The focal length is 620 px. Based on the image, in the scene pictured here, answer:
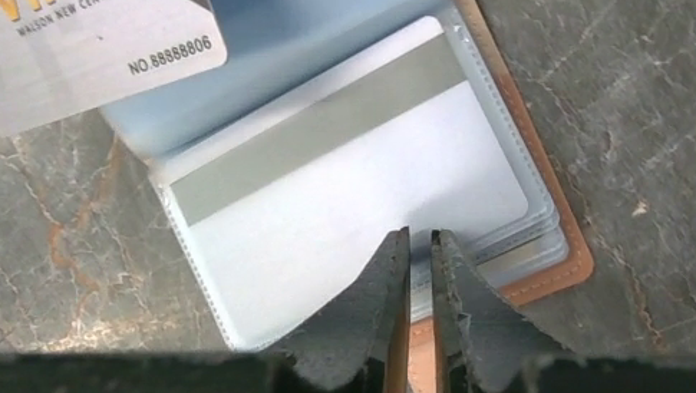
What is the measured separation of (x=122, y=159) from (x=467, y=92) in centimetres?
11.4

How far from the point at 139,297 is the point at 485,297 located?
14.2 cm

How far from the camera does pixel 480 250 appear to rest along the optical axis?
0.493ft

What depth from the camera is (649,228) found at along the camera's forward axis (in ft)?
0.506

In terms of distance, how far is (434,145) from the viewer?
0.149 meters

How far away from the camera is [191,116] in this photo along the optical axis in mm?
168

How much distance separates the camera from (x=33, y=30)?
0.149 m

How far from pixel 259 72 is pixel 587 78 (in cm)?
8.4

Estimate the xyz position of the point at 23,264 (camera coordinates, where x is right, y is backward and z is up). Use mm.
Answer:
(-107, -222, -22)

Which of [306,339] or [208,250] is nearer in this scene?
[306,339]

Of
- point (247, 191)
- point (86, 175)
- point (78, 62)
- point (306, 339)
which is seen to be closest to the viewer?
point (306, 339)

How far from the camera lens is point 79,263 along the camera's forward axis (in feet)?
0.704

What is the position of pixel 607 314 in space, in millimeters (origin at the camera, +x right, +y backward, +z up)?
(70, -161, -32)

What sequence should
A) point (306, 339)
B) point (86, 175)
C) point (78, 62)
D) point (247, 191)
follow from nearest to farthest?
1. point (306, 339)
2. point (78, 62)
3. point (247, 191)
4. point (86, 175)

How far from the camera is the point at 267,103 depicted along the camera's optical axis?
0.163 m

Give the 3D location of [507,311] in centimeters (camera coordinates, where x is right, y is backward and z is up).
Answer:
(2.4, -9.2, -1.7)

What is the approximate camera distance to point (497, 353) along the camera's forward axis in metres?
0.076

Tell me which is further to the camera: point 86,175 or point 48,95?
point 86,175

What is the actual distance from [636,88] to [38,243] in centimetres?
19.2

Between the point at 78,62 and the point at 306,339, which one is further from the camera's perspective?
the point at 78,62

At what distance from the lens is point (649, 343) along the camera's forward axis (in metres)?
0.159

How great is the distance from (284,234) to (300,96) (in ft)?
0.117

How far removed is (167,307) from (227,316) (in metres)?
0.042
